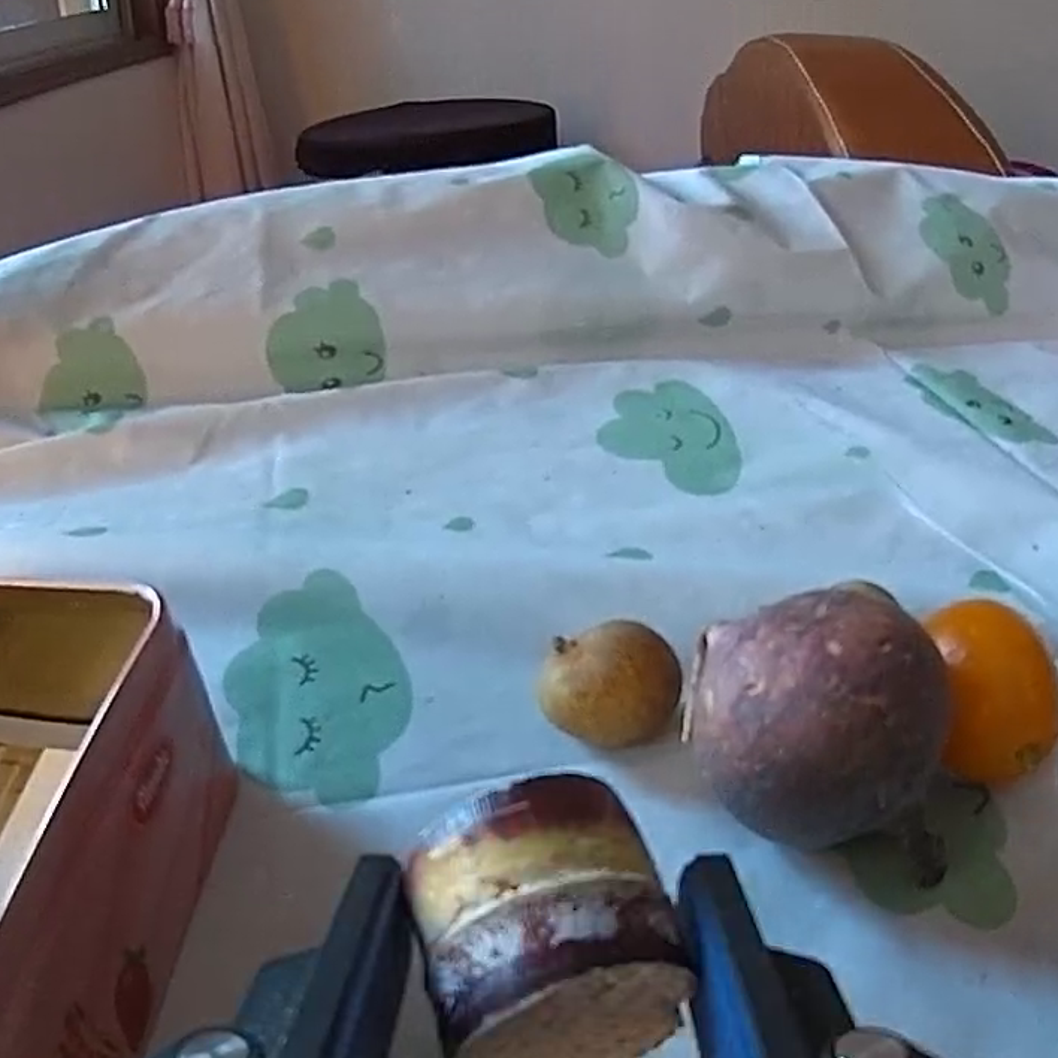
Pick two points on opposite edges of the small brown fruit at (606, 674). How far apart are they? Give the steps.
Physical size ≈ 2.6 cm
Edges: (592, 625), (629, 749)
Apparent size = √((629 - 592)² + (749 - 625)²) = 129 px
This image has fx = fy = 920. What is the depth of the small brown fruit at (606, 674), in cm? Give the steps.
Distance = focal length × physical size / apparent size = 920 × 2.6 / 129 = 18.5 cm
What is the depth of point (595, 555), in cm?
23.8
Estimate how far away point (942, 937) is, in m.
0.150
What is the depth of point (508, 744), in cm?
18.9
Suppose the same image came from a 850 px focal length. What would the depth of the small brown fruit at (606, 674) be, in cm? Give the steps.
Distance = focal length × physical size / apparent size = 850 × 2.6 / 129 = 17.1 cm
